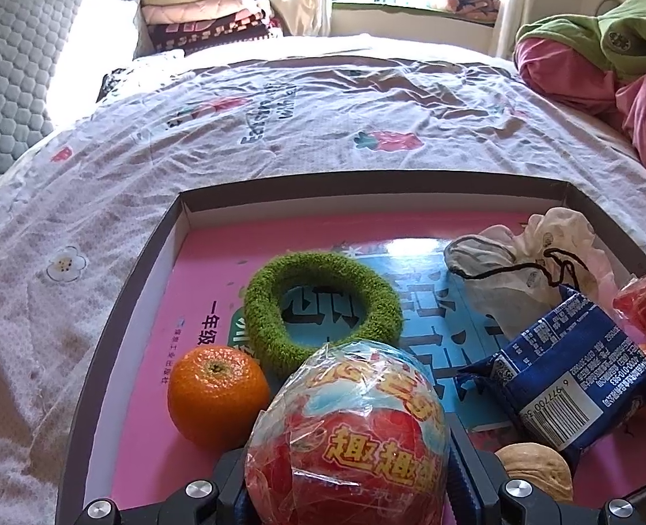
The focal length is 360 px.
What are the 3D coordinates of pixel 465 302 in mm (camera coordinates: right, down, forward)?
(73, 19, 173)

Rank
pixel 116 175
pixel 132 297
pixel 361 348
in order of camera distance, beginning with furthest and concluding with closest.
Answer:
pixel 116 175 > pixel 132 297 > pixel 361 348

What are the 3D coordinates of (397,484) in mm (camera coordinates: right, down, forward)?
(15, 45, 61)

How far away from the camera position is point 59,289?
19.7cm

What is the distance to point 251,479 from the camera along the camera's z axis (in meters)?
0.070

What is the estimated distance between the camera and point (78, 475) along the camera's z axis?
0.090 meters

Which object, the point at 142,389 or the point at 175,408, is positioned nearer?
the point at 175,408

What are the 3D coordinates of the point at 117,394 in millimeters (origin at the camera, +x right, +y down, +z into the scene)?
(-94, 53, 132)

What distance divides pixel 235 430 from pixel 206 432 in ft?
0.035

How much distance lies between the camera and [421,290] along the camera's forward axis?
7.16 inches

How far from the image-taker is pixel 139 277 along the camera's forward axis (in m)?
0.175

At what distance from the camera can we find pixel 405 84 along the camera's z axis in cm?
52.8

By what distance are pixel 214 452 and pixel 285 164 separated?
0.842 ft

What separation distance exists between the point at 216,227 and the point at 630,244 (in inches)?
11.21

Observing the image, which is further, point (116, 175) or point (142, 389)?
point (116, 175)

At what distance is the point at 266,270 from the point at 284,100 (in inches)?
14.67

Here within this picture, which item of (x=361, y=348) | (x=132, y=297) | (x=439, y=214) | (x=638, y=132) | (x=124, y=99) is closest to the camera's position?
(x=361, y=348)

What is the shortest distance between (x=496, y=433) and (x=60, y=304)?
25.8cm

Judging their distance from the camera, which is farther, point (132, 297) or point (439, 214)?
point (439, 214)

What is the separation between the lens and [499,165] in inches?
12.76

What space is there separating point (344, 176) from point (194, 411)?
7.07 inches

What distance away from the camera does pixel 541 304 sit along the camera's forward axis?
13.5cm

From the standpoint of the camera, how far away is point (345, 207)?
244 mm
